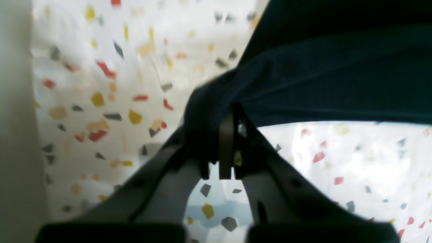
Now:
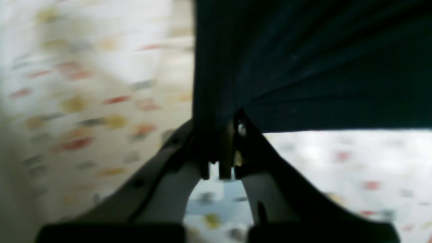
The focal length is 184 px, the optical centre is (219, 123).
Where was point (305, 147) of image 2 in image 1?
[295, 146]
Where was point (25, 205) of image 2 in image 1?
[31, 193]
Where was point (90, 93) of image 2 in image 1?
[114, 90]
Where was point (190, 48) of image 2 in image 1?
[207, 60]
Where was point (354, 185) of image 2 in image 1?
[332, 178]
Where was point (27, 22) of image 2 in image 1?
[61, 25]
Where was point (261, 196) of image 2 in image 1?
on the gripper
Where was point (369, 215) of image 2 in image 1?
[344, 204]
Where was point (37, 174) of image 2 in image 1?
[51, 162]
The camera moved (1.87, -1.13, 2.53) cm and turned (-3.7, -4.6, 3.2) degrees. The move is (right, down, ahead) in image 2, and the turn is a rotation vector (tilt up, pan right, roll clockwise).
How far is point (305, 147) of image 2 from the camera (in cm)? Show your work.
Match in image 1: (295, 146)
Lens distortion: small
Without the rotation = (295, 146) rotated by (3.7, 4.6, -3.2) degrees = (313, 130)
Parallax in y = 130 - 147 = -17 px
Pixels from centre = 130 - 123 = 7 px
Depth = (focal length * move down - pixels from centre * move ahead) / parallax = (184 * (-1.13) - 7 * 2.53) / (-17) = (-207.92 - 17.71) / (-17) = -225.63 / (-17) = 13.3 cm
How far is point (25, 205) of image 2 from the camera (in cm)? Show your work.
Match in image 1: (31, 193)
Lens distortion: too large to triangulate
Estimated depth ~ 17.0 cm
